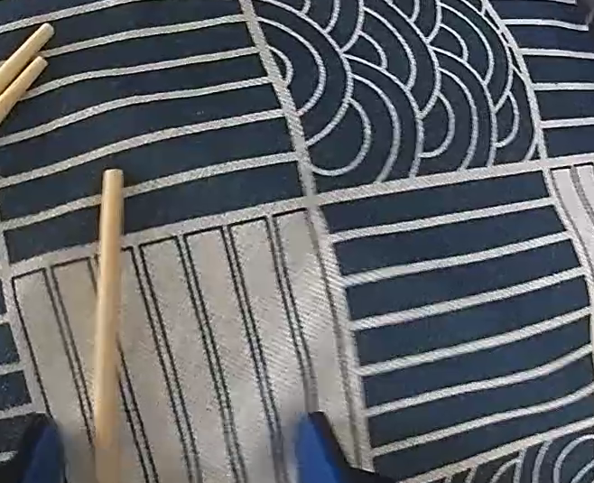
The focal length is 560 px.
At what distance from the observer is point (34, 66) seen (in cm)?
12.3

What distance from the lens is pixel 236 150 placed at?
13.2 cm

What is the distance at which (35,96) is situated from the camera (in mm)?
124

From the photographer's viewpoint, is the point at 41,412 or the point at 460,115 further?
the point at 460,115

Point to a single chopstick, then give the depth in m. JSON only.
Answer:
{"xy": [106, 412], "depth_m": 0.117}

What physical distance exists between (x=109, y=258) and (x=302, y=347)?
0.049 m

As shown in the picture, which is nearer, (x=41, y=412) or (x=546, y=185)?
(x=41, y=412)

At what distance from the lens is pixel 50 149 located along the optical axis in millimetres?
123

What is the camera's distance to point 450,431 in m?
0.132

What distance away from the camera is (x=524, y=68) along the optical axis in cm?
15.3

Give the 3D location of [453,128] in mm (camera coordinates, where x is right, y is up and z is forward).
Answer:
(43, 30, 144)

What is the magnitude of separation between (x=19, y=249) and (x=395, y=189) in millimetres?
93

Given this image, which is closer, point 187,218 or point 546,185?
point 187,218

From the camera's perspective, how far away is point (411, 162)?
0.140 m

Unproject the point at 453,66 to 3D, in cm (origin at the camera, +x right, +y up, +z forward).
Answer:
(4.6, 4.9, 14.8)

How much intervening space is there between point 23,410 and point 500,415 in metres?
0.120

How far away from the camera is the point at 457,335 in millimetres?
136

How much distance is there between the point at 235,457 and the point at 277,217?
5.7cm
